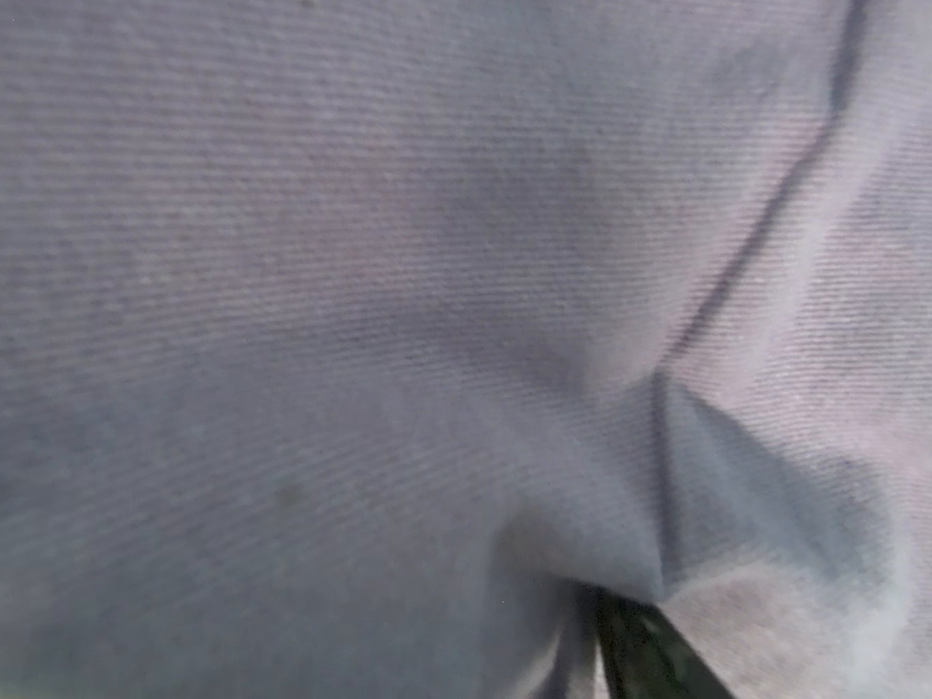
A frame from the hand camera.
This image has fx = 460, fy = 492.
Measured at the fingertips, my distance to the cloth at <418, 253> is 2.6 in.
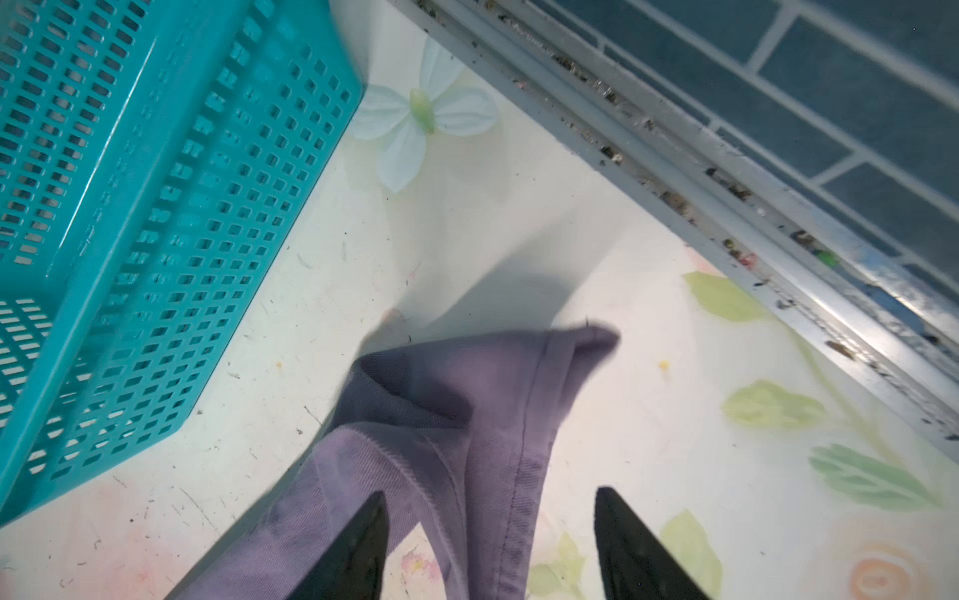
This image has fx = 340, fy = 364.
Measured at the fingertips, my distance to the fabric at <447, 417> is 3.9 in.
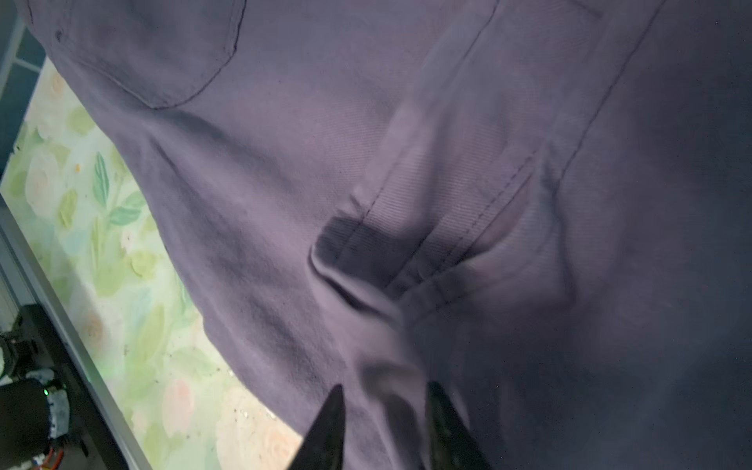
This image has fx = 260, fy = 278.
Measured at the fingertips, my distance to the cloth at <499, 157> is 4.0 in.
